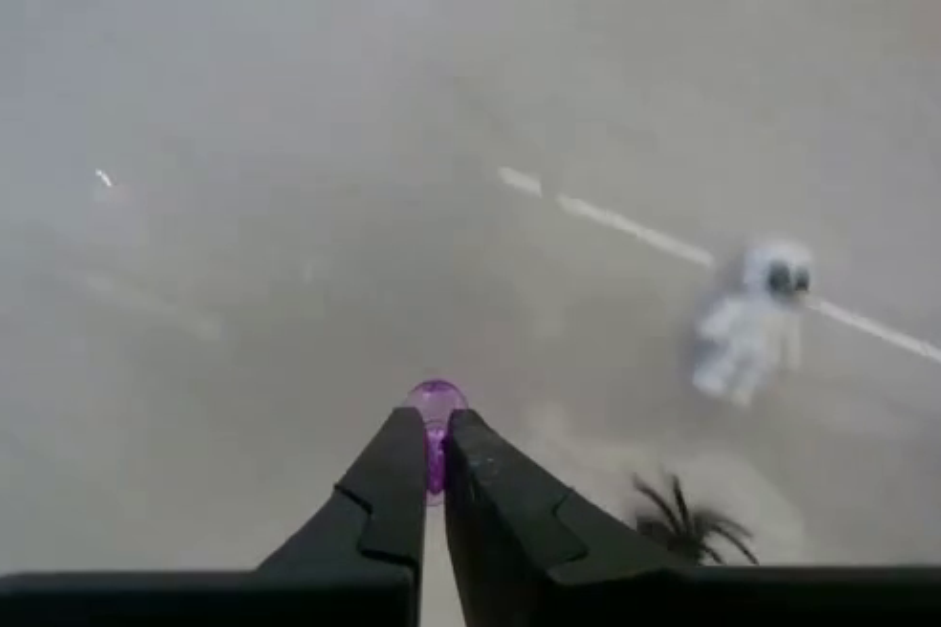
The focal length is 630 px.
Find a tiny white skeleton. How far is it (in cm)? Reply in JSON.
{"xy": [750, 324], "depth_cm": 14.1}
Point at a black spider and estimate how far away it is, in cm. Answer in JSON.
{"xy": [683, 528], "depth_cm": 15.1}
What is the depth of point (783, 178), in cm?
13.7
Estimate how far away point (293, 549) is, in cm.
6.2
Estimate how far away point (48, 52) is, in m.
0.141
